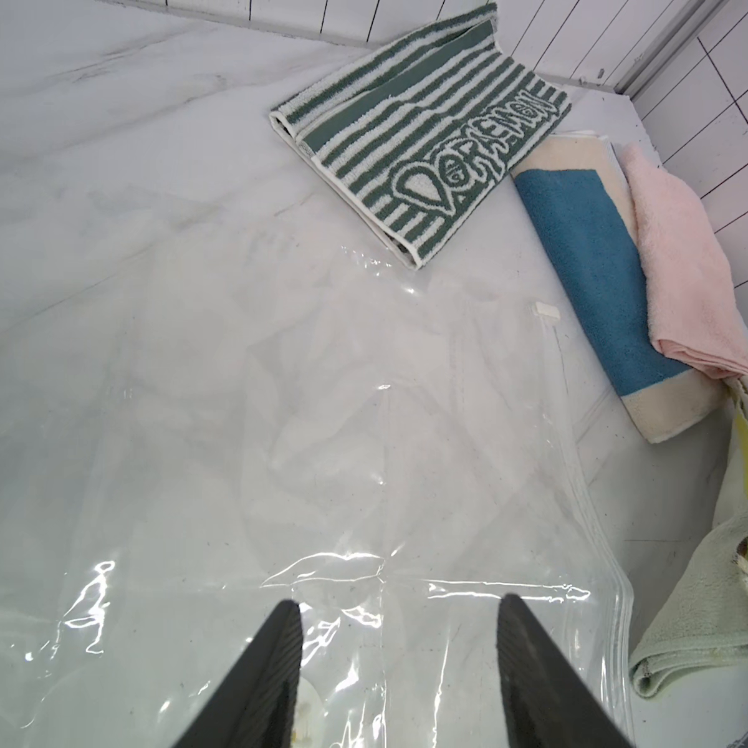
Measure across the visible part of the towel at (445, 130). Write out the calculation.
Real size ~ 17.8 cm
Edges: (371, 53), (496, 183)
Size in pixels = sqrt((496 - 371)**2 + (183 - 53)**2) = 180 px
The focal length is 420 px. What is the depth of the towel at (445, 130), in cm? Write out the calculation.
Distance = focal length * real size / size in pixels = 420 * 17.8 / 180 = 41.5 cm
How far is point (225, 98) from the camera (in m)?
0.352
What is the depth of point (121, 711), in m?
0.212
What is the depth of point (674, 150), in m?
0.629
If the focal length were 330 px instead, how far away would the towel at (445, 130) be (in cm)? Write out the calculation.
Distance = focal length * real size / size in pixels = 330 * 17.8 / 180 = 32.6 cm
